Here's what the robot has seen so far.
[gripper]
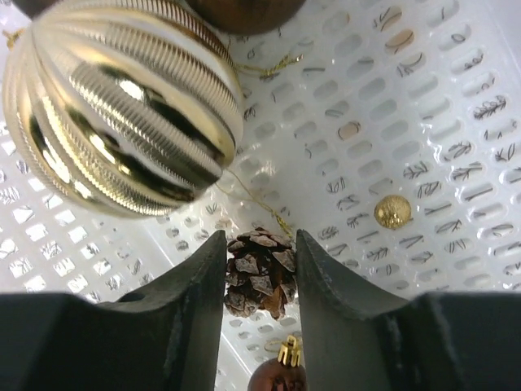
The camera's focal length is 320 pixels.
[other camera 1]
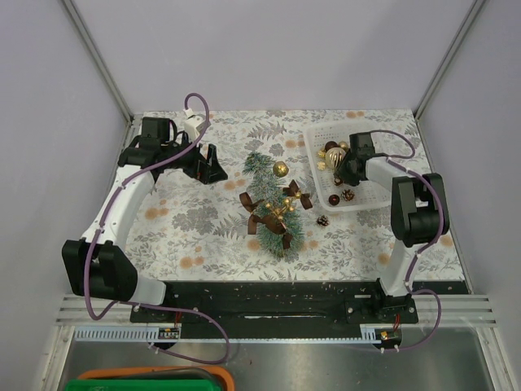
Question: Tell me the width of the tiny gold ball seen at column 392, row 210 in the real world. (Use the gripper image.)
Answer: 1.5 cm.

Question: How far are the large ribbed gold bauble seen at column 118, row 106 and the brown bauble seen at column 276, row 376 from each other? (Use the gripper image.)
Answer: 15.1 cm.

